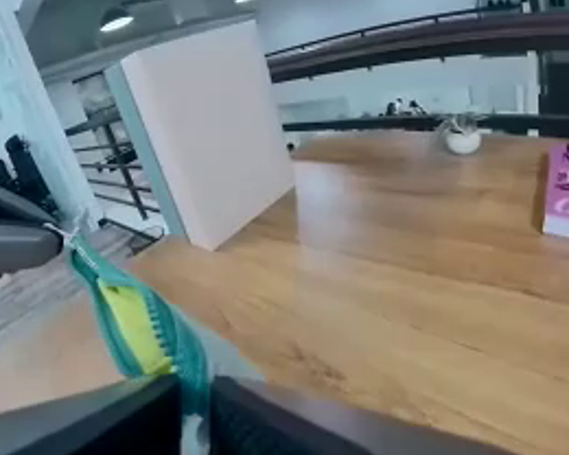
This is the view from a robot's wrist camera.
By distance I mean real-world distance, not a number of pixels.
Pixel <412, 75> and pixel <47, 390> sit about 5980 mm from each other.
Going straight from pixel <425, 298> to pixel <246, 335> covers 195 mm.
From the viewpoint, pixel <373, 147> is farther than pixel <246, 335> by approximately 384 mm.
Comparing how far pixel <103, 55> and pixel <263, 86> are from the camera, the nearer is pixel <263, 86>.
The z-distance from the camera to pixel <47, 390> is 310 mm.
